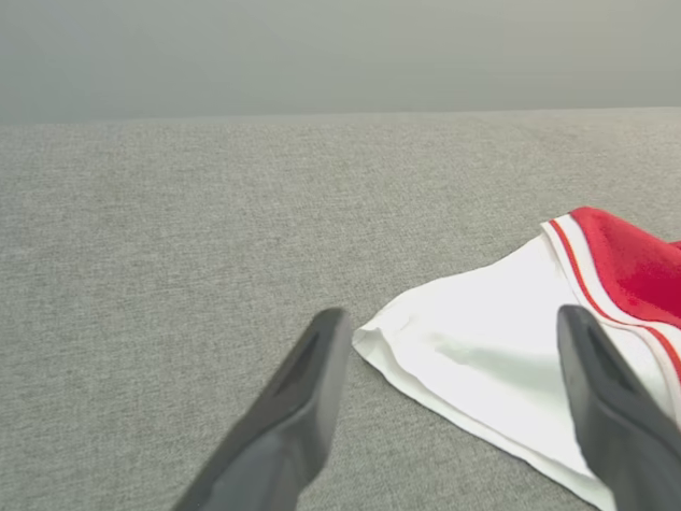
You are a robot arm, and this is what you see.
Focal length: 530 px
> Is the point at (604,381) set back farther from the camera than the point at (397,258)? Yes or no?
No
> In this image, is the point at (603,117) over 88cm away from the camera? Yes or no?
No
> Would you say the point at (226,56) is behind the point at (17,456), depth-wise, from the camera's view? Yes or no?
Yes
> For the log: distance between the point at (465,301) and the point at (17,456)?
Approx. 17.1cm
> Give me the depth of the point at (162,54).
Approx. 54.2cm
